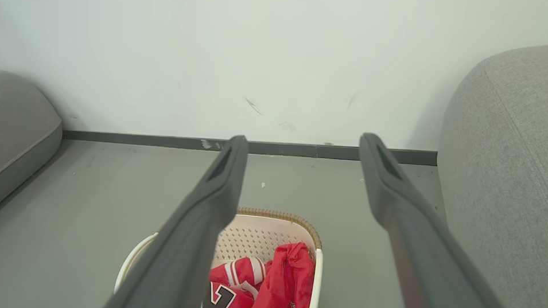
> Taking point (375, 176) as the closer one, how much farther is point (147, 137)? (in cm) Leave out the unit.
91.6
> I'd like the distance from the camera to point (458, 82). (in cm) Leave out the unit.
51.9
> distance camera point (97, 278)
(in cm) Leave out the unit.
66.0
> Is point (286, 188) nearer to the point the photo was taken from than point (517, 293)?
no
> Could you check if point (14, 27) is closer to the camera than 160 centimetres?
yes
